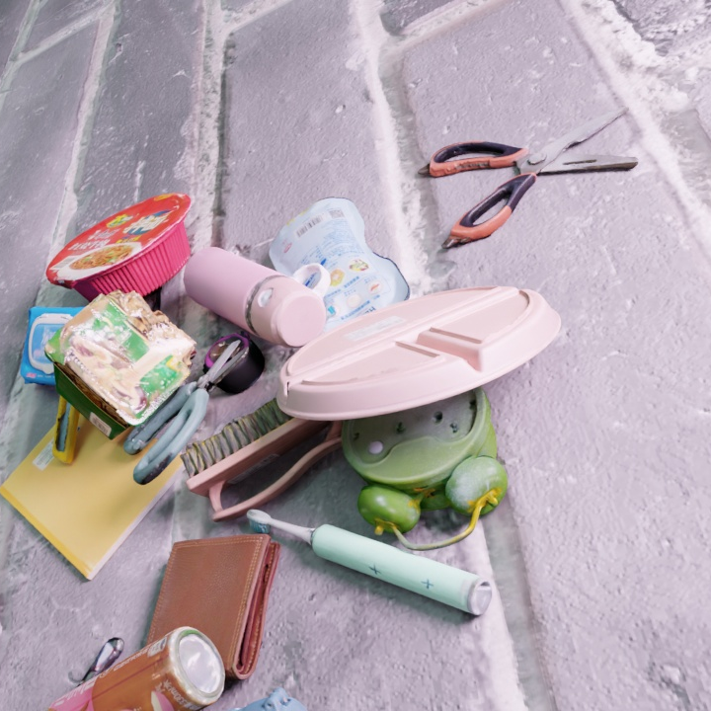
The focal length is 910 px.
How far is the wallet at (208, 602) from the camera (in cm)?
72.6
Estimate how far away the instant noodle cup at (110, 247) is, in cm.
107.1
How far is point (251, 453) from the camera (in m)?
0.753
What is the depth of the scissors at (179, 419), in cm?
82.7
